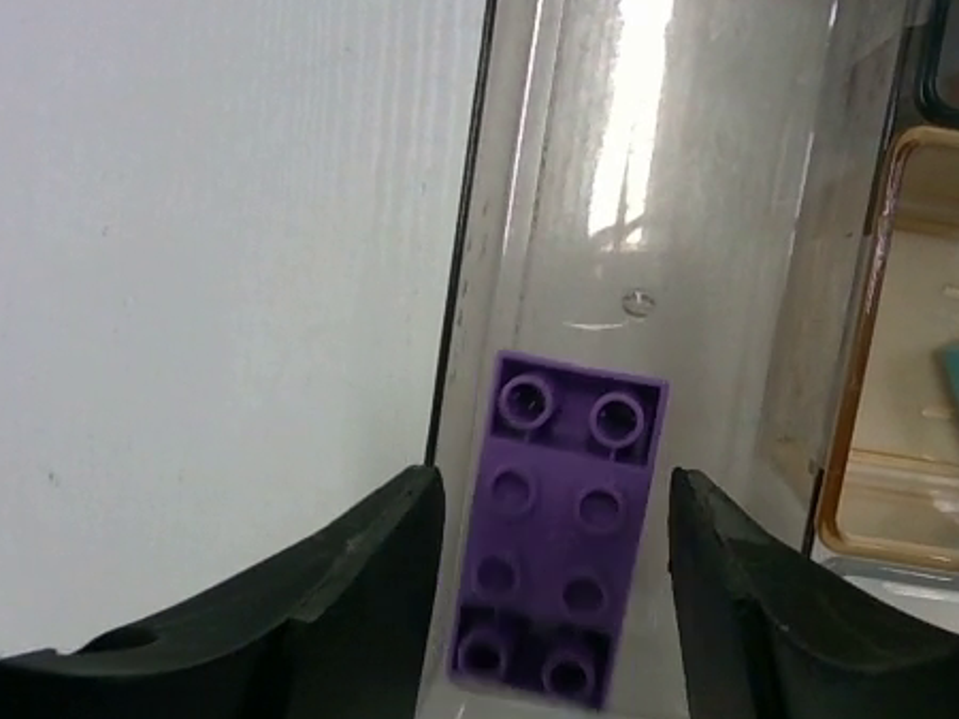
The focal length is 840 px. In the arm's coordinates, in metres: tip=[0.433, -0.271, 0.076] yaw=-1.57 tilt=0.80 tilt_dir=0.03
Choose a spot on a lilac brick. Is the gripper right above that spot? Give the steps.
Lilac brick: pixel (567, 457)
Spot straight below the gripper: (552, 487)
Offset right in the picture ≈ 0.003 m
Offset up in the picture ≈ 0.007 m
Picture right, in the arm's axes = (cos(yaw), sin(yaw)) = (cos(-1.57), sin(-1.57)) = (0.001, -1.000)
Picture up, in the arm's axes = (-sin(yaw), cos(yaw)) = (1.000, 0.001)
Move = offset right * picture right + offset up * picture up = 0.003 * (0.001, -1.000) + 0.007 * (1.000, 0.001) = (0.007, -0.003) m
Goal = tip + move = (0.433, -0.271) + (0.007, -0.003) = (0.440, -0.274) m
Length of the move = sqrt(0.007^2 + (-0.003)^2) = 0.008 m
Lined up (within 0.02 m)? 0.008 < 0.02, so yes
